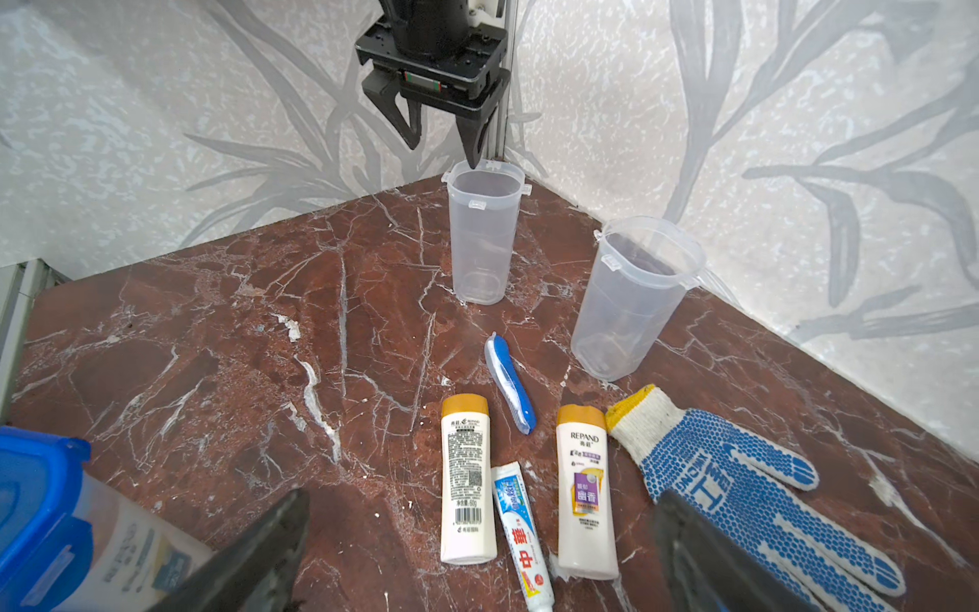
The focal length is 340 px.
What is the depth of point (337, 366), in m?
0.357
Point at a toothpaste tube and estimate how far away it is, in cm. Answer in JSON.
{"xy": [511, 498], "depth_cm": 27.1}
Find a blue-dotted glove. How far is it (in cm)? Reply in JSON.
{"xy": [695, 455], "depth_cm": 30.3}
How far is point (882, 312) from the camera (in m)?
0.361
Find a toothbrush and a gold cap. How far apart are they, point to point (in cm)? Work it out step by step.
Toothbrush: at (497, 351), depth ≈ 35.8 cm
Gold cap: at (572, 413), depth ≈ 30.9 cm
Offset in the image plane ≈ 8.0 cm
Depth offset = 35.8 − 30.9 = 4.9 cm
Total distance = √(offset in the image plane² + depth offset²) = √(8.0² + 4.9²) = 9.4 cm
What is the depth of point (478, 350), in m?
0.379
